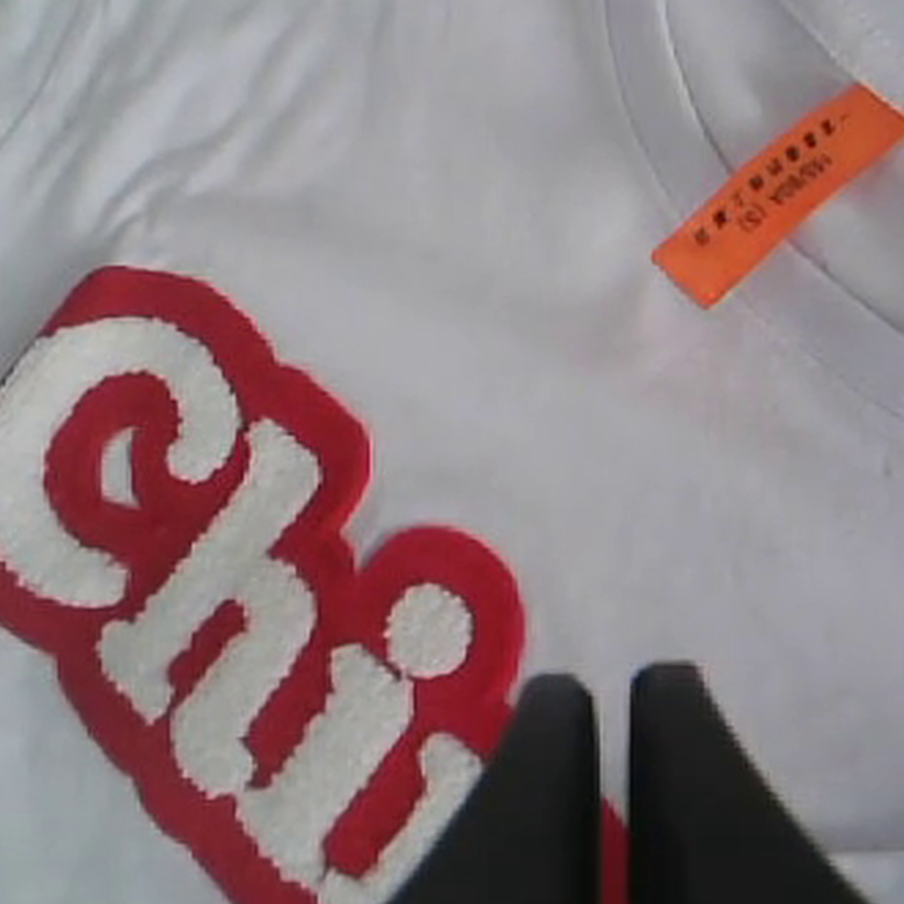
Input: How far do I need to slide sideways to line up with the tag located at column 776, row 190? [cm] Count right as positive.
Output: 3.0
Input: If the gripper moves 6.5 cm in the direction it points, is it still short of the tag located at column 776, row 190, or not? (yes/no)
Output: Yes
